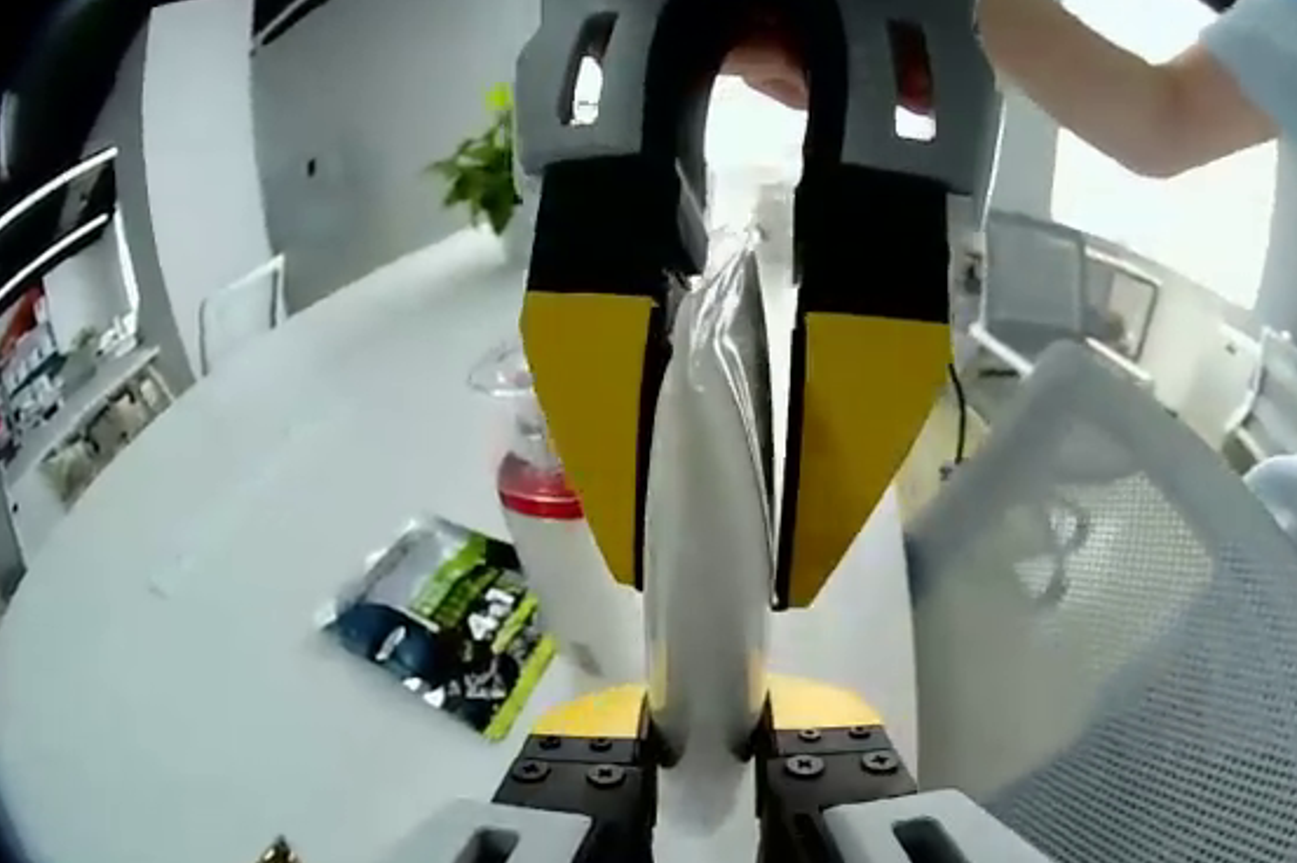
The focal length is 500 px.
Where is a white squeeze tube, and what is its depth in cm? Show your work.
Position in the image: (711, 552)
Edges: (646, 529), (770, 529)
Span in pixels = 770 - 646 = 124 px
Actual span ≈ 1.7 cm
Distance = focal length × actual span / span in pixels = 500 × 1.7 / 124 = 6.9 cm
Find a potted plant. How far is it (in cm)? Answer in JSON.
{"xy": [481, 165], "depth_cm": 74.1}
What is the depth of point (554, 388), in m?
0.07
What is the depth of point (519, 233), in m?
0.81
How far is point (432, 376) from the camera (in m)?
0.50
